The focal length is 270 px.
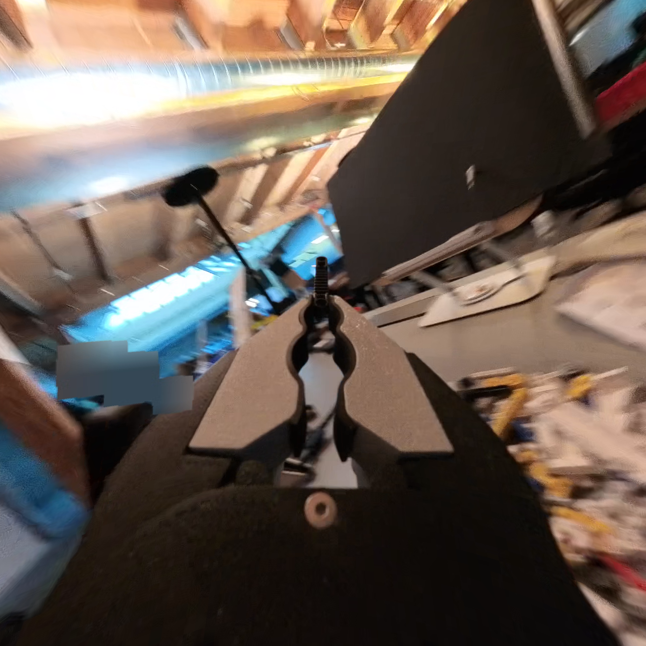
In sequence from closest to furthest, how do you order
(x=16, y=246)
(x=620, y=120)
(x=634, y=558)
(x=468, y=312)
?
(x=634, y=558) < (x=468, y=312) < (x=620, y=120) < (x=16, y=246)

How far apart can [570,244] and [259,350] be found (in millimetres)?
660

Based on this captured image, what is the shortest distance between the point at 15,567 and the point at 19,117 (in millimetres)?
4723

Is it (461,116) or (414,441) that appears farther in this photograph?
(461,116)

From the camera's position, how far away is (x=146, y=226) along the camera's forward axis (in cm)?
490.0

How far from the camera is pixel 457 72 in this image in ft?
1.29

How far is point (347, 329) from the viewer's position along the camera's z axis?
106mm

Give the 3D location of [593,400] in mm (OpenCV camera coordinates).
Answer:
(223, 64, 224)

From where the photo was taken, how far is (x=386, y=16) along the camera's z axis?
345.3 cm

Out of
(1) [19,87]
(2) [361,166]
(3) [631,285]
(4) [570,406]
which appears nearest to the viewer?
(4) [570,406]

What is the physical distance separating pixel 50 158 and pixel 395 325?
2786 millimetres

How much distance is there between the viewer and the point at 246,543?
0.150 feet

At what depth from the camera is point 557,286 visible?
16.22 inches

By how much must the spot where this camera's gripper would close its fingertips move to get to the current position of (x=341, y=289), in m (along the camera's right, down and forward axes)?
(0.204, -0.355, 2.805)

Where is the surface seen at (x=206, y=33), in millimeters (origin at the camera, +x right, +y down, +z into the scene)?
(-1002, -2484, 2323)

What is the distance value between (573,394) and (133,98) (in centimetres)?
282.5

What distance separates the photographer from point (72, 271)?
15.541ft

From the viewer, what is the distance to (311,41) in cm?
302.2

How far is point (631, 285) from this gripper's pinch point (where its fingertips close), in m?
0.36

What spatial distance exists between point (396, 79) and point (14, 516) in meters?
8.21

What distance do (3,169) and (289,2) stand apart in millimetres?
3137

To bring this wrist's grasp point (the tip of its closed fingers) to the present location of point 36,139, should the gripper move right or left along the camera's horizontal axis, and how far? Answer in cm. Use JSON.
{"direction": "left", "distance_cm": 204.6}

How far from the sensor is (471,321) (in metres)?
0.48

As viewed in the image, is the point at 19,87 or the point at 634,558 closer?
the point at 634,558

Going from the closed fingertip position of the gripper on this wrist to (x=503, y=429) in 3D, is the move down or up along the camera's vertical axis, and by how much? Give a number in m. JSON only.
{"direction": "down", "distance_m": 0.108}

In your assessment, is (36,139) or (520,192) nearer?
(520,192)

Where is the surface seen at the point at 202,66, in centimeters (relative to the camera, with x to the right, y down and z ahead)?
(-91.3, -194.4, 205.1)
